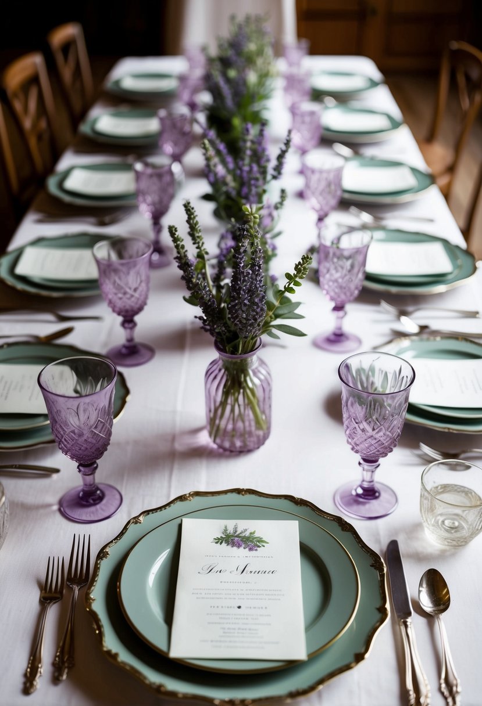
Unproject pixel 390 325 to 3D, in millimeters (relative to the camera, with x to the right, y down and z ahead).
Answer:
(285, -53, 1387)

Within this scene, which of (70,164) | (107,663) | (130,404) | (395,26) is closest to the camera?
(107,663)

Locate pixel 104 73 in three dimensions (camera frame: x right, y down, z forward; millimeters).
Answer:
(-1089, -2241, 5828)

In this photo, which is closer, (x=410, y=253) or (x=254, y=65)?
(x=410, y=253)

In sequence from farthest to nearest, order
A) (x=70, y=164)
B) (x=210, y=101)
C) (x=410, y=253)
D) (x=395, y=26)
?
(x=395, y=26) > (x=210, y=101) > (x=70, y=164) > (x=410, y=253)

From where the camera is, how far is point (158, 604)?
0.81m

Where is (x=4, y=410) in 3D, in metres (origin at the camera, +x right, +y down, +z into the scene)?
(-0.37, 0.09, 1.14)

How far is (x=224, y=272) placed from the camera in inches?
45.0

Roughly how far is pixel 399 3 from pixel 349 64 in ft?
9.61

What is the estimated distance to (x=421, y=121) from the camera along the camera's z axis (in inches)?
201

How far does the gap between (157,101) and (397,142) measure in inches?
35.9

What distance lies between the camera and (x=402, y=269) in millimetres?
1526

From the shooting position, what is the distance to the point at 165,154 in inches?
85.0

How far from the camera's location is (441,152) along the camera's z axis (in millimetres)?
2900

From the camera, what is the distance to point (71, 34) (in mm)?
3070

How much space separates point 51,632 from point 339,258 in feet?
2.50

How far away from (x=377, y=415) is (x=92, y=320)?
2.26 feet

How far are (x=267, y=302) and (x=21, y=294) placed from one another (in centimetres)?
69

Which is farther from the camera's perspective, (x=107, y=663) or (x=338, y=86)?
(x=338, y=86)

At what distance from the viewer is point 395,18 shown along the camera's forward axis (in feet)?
18.2

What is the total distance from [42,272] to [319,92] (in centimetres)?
149

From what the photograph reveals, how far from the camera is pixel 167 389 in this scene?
124 cm

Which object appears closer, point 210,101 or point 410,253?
point 410,253
